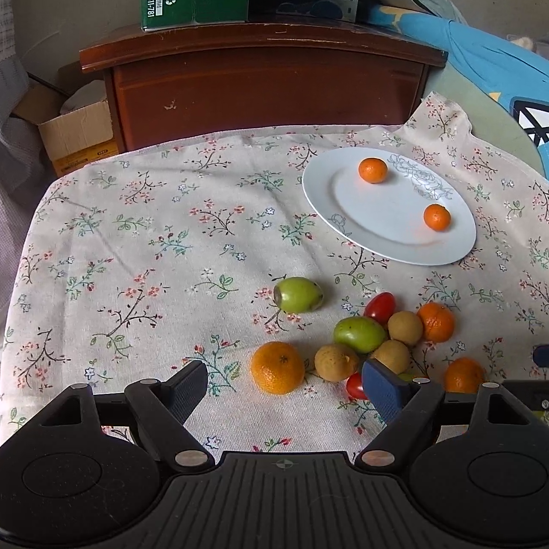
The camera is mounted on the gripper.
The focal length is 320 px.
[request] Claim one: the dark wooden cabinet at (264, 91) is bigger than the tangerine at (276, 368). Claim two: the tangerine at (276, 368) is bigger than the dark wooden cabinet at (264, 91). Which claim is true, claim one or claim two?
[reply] Claim one
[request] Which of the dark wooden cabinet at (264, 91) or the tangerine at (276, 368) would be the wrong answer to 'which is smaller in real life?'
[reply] The dark wooden cabinet
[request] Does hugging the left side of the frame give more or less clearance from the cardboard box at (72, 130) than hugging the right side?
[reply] Less
